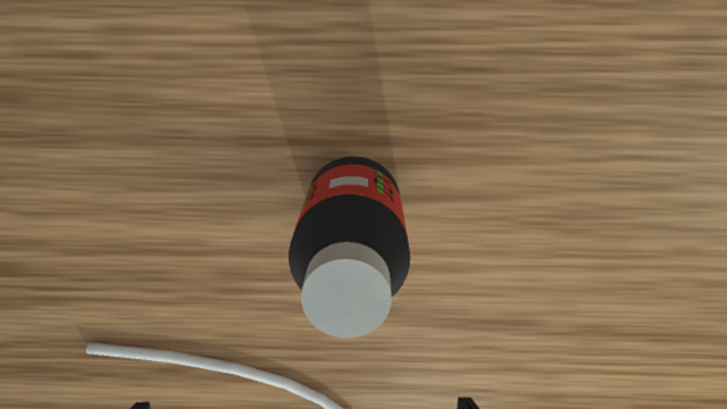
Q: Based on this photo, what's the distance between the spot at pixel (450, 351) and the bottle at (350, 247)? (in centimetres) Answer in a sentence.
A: The vector from the spot at pixel (450, 351) to the bottle at (350, 247) has a length of 15 cm.
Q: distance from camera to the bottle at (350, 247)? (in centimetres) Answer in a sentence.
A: From where the picture was taken, the bottle at (350, 247) is about 17 cm away.
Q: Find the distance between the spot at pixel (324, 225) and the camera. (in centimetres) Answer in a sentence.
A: Along the camera's viewing axis, the spot at pixel (324, 225) is 18 cm out.
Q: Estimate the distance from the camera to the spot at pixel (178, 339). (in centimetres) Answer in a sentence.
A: The spot at pixel (178, 339) lies at roughly 29 cm from the camera.
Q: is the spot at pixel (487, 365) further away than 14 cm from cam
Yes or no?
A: Yes
